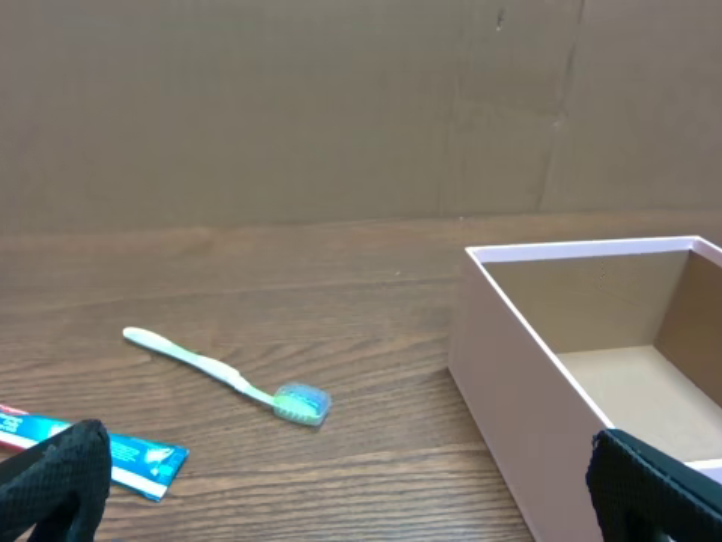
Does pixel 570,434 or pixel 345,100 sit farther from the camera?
Pixel 345,100 is further.

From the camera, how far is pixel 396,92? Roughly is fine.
It's about 22 inches away.

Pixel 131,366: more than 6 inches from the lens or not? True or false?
True

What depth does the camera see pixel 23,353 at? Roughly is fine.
Around 15 inches.

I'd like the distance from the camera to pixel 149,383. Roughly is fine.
14 inches from the camera.

